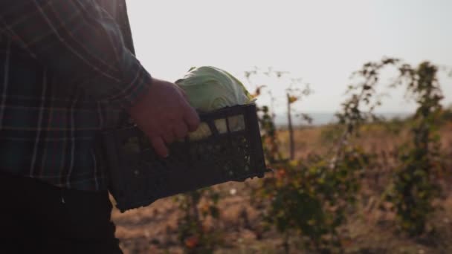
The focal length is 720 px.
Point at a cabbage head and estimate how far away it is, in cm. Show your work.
Location: (214, 96)
Endpoints: (192, 67), (240, 128)
Apparent span = √((240 - 192)² + (128 - 67)²) = 78 px
Actual span ≈ 17.9 cm
Depth = focal length · actual span / apparent span = 720 · 17.9 / 78 = 165.2 cm
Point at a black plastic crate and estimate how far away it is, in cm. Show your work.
Location: (183, 159)
Endpoints: (109, 175), (259, 139)
Apparent span = √((259 - 109)² + (175 - 139)²) = 154 px
Actual span ≈ 35.2 cm
Depth = focal length · actual span / apparent span = 720 · 35.2 / 154 = 164.6 cm
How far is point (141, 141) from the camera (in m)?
1.618
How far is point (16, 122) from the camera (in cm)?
147.2
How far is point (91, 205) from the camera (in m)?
1.609
